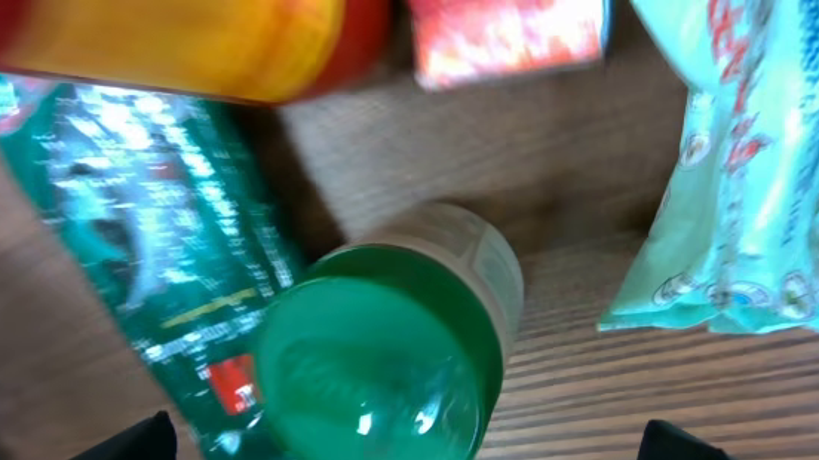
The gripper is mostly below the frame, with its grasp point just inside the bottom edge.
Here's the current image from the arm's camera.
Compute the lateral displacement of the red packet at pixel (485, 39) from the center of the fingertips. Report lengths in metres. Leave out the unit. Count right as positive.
0.022
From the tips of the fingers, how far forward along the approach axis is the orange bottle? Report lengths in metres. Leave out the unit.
0.052
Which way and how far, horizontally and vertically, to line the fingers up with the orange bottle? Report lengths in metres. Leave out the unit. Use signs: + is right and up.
[-0.035, 0.070]
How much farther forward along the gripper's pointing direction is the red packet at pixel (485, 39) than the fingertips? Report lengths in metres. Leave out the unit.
0.080
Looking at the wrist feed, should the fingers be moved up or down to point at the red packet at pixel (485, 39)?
up
